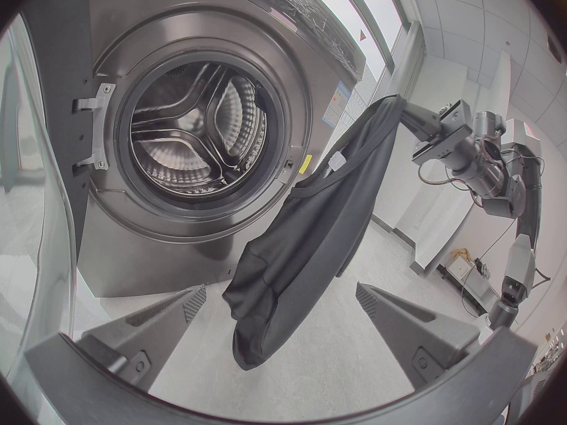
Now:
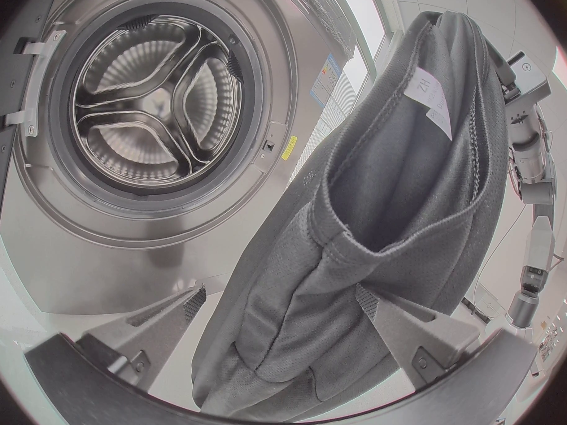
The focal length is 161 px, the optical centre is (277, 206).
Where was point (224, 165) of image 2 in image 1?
[254, 181]
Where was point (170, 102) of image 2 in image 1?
[203, 118]
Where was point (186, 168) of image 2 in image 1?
[217, 172]
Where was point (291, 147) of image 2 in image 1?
[306, 163]
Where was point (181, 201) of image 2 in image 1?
[224, 208]
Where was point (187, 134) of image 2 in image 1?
[218, 145]
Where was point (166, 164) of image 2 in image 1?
[200, 169]
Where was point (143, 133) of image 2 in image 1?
[180, 145]
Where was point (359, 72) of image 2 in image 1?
[378, 64]
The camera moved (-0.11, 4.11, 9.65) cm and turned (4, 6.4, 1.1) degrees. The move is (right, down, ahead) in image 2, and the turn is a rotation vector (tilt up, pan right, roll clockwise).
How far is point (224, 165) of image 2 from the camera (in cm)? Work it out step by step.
In image 1: (254, 181)
Lens distortion: small
Corrected for the turn = (254, 181) rotated by (-4, -6.4, -1.1) degrees = (235, 193)
Shift in y = 193 - 165 = 28 px
Pixels from centre = 193 - 206 = -13 px
Depth = (focal length * move down - pixels from centre * move ahead) / shift = (161 * 4.11 - (-13) * 9.65) / 28 = (661.71 - (-125.45)) / 28 = 787.16 / 28 = 28.1 cm
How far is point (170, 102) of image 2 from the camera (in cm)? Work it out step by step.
In image 1: (203, 118)
Lens distortion: too large to triangulate
Estimated depth ~ 34.1 cm
